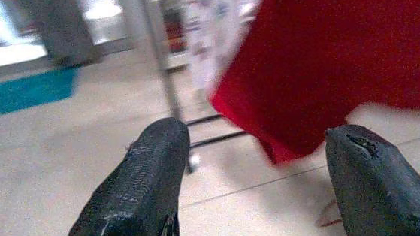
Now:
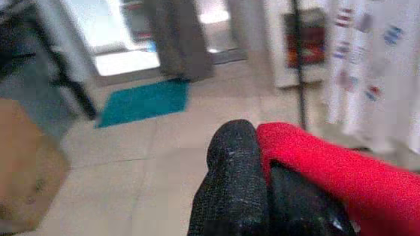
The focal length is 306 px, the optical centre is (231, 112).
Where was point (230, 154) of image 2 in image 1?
on the gripper
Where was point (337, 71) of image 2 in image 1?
[193, 42]
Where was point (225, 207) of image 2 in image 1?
on the gripper
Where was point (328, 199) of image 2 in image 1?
on the gripper
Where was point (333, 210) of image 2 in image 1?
on the gripper
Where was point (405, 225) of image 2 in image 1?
on the gripper
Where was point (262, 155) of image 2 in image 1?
on the gripper
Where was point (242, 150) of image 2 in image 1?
on the gripper
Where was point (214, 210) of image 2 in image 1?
on the gripper
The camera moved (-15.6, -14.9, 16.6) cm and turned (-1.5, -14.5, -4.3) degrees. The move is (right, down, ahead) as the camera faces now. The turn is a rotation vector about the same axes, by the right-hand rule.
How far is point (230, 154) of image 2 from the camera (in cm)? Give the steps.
Same point in image 1: it moves with the camera, so can't triangulate
Depth by eye: about 7.0 cm
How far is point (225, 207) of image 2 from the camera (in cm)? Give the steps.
Same point in image 1: it moves with the camera, so can't triangulate
Depth by eye: about 5.8 cm
